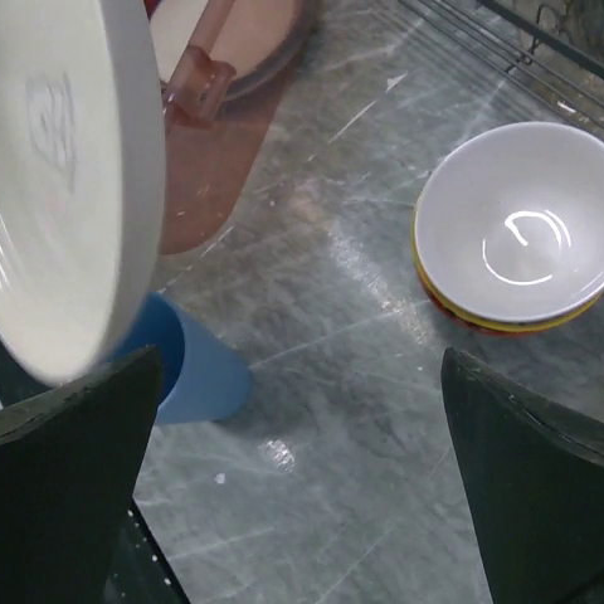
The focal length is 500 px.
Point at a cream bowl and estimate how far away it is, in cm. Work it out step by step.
Location: (526, 225)
Edges: (526, 122), (526, 321)
Span in pixels = 321 - 122 = 199 px
Actual span ≈ 11.5 cm
Depth = focal length · actual span / span in pixels = 500 · 11.5 / 199 = 28.9 cm
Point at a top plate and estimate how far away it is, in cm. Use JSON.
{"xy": [45, 139], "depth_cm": 20.1}
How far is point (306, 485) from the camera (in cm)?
37.8
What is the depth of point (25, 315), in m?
0.213
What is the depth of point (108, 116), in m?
0.123
